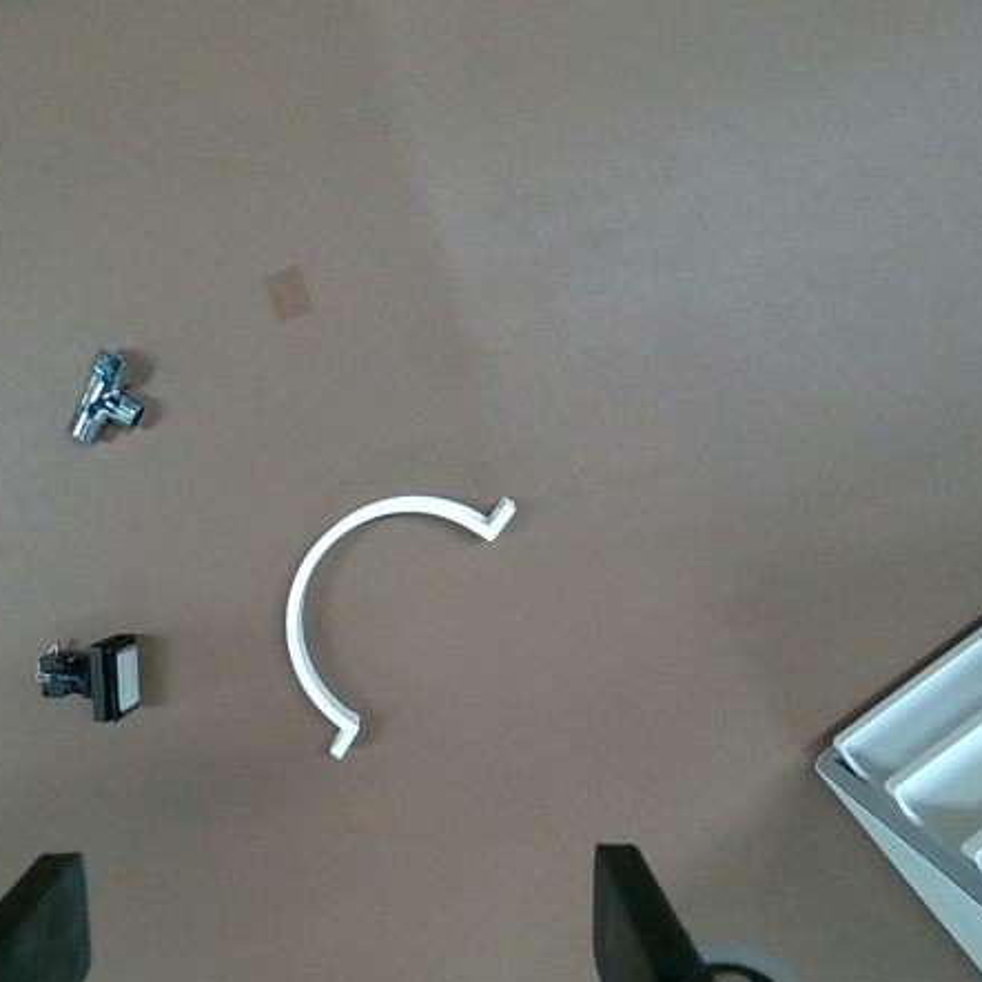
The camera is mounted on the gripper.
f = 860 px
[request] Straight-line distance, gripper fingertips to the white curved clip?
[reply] About 38.5 centimeters from the white curved clip.
